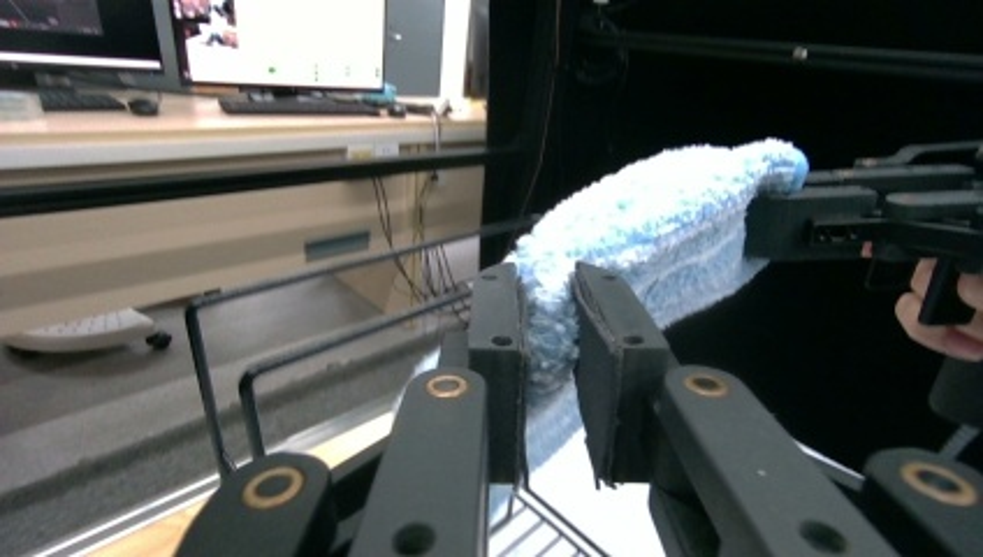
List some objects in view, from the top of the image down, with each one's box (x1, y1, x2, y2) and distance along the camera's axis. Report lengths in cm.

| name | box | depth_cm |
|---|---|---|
| computer monitor | [172, 0, 385, 93] | 145.9 |
| black keyboard | [39, 91, 125, 111] | 116.6 |
| wooden desk | [0, 95, 485, 337] | 109.6 |
| black keyboard | [218, 97, 380, 116] | 137.5 |
| black computer mouse | [128, 97, 160, 116] | 120.1 |
| white office chair | [2, 309, 172, 353] | 149.4 |

